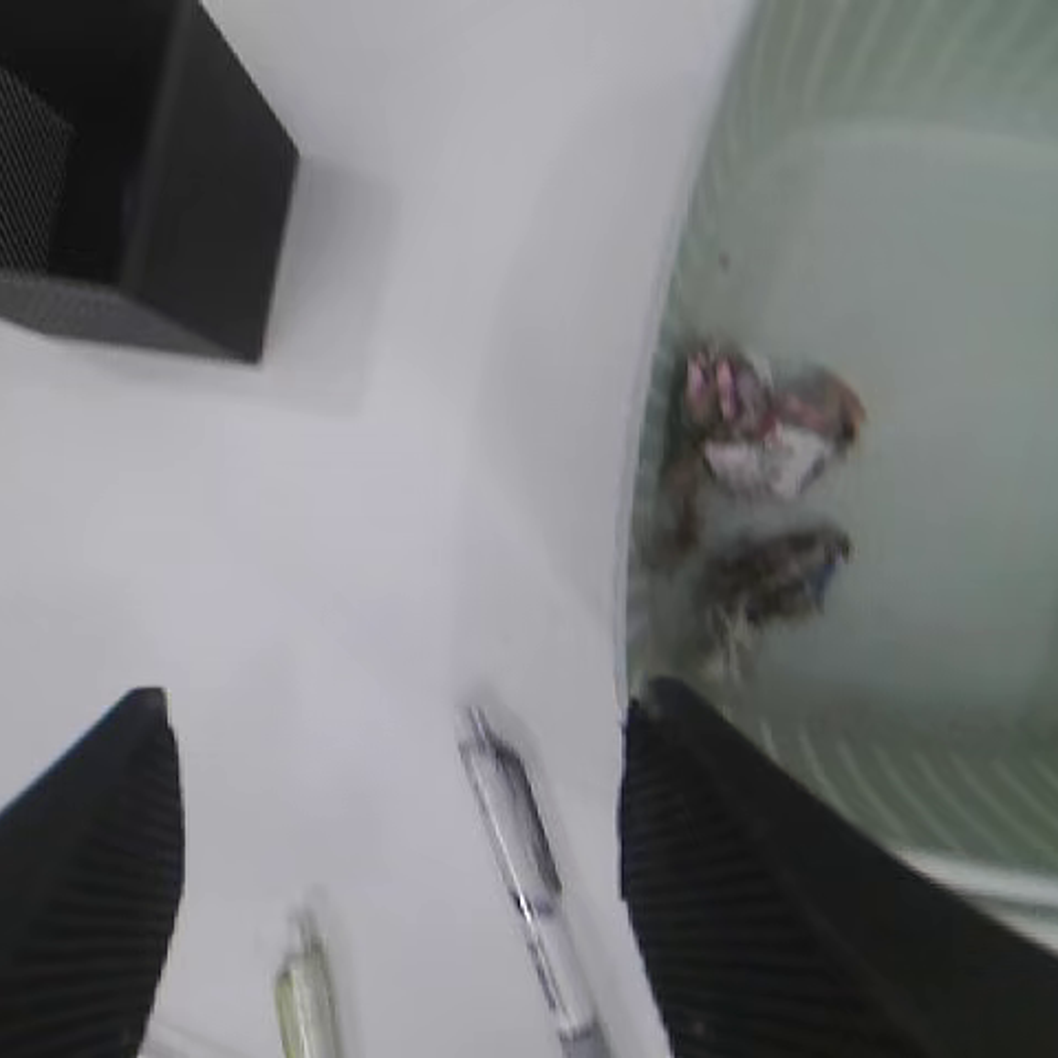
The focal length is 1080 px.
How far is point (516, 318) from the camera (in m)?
0.314
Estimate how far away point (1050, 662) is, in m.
0.289
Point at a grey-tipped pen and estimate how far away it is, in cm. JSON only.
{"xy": [530, 882], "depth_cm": 29.8}
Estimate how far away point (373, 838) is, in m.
0.314
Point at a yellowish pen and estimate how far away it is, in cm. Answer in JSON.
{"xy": [303, 1003], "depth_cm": 30.5}
